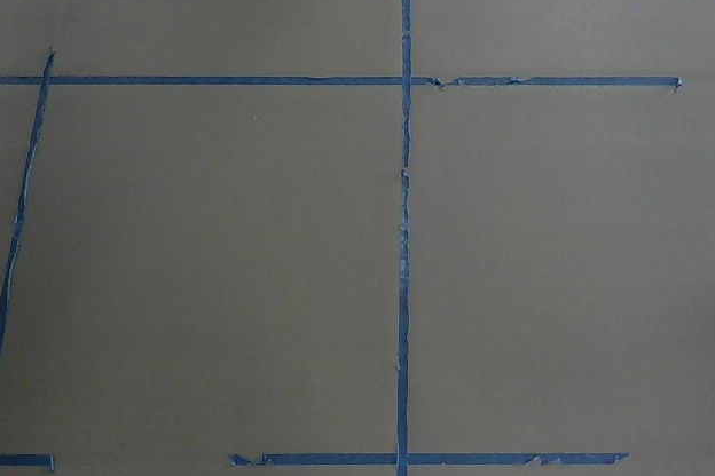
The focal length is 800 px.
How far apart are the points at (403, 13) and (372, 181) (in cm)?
21.2
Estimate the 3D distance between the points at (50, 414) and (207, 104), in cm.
35.1
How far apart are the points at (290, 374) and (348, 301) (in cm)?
9.1
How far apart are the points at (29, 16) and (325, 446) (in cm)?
59.8
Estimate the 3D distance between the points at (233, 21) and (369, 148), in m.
0.229
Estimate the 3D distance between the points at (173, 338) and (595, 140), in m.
0.486
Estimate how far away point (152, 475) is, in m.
0.748
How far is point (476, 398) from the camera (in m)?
0.776
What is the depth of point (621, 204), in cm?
85.0
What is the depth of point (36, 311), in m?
0.802
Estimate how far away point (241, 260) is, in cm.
82.4
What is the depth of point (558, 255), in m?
0.827
